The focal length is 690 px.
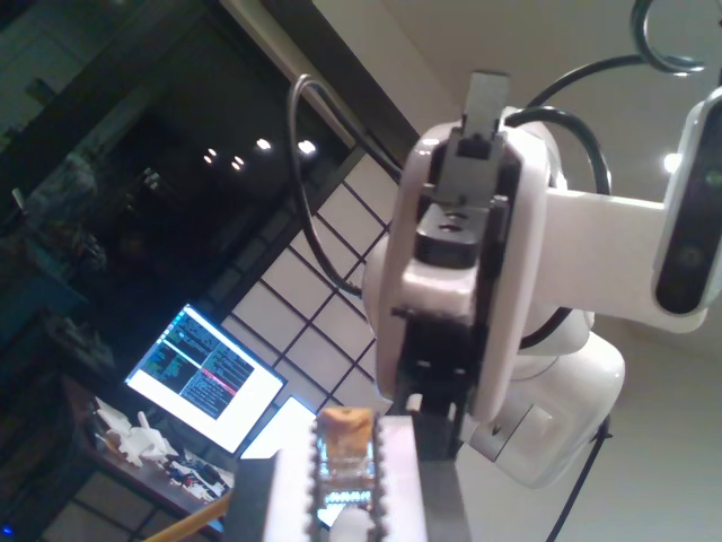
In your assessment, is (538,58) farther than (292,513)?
Yes

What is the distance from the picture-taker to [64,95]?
243.5cm

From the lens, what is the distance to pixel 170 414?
2.204m

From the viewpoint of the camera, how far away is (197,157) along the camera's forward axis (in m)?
2.685

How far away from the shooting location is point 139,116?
257.5cm

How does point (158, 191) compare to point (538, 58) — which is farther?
point (158, 191)

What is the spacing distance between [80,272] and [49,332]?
0.291 m

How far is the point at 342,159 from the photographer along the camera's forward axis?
2.818m

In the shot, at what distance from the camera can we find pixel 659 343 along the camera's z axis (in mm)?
3148

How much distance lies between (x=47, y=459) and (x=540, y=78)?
1.888 m

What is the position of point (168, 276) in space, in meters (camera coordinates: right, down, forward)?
(-0.754, -0.001, 2.686)

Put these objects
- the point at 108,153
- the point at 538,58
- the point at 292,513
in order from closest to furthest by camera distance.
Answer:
the point at 292,513 < the point at 538,58 < the point at 108,153

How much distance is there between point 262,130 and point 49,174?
79.5cm

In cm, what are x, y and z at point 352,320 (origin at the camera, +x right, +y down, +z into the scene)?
(-3.9, 17.2, 269.3)

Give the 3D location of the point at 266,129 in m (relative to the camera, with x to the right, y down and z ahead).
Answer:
(-0.380, -0.584, 2.743)

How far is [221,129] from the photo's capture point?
2687mm

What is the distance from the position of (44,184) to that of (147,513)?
1.197 metres

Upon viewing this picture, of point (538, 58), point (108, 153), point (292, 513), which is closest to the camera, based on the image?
point (292, 513)

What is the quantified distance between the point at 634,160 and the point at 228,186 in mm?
1502

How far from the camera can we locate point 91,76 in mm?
2457

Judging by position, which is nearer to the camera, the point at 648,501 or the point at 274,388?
the point at 274,388

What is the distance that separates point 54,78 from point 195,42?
0.514 m

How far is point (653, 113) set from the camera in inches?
81.46
